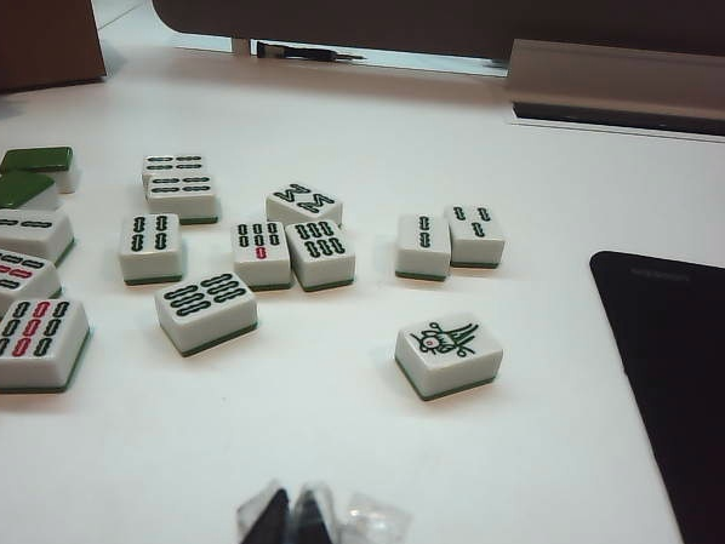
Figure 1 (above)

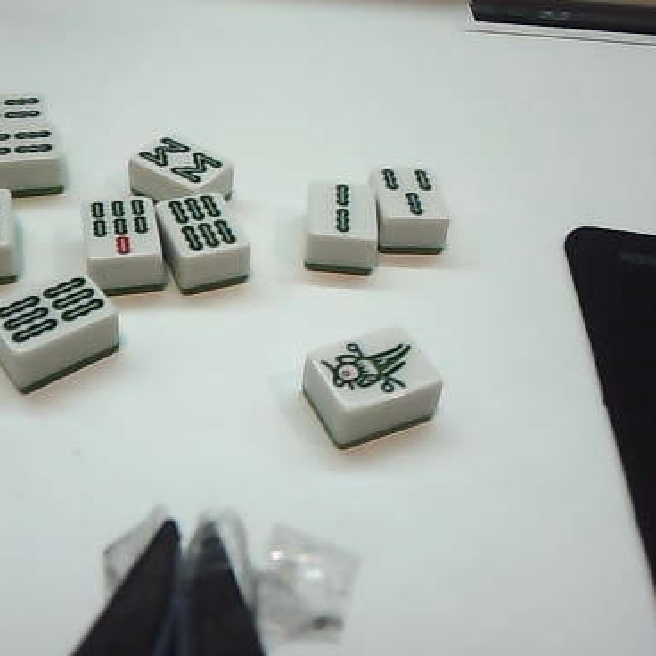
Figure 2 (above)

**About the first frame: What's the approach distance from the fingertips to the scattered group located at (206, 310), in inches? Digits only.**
6.7

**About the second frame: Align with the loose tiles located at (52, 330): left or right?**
left

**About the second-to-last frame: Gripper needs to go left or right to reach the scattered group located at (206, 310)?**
left

